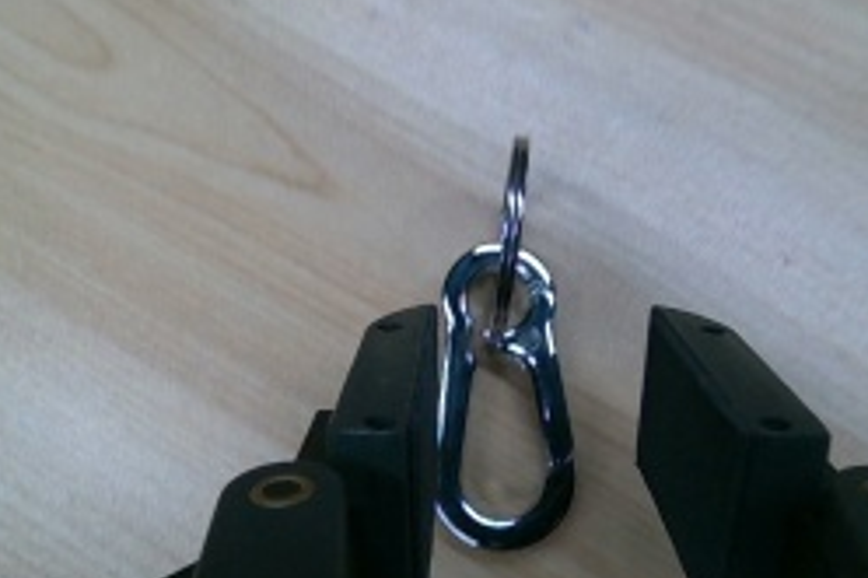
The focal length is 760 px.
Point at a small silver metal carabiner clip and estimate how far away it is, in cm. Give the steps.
Position in the image: (502, 401)
Opposite edges: (505, 204), (505, 548)
Size in pixels = 548 - 204 = 344 px
Physical size ~ 5.6 cm
Depth = focal length * physical size / size in pixels = 760 * 5.6 / 344 = 12.4 cm
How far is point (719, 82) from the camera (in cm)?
13.3
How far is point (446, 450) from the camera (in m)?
0.124
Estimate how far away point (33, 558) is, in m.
0.125
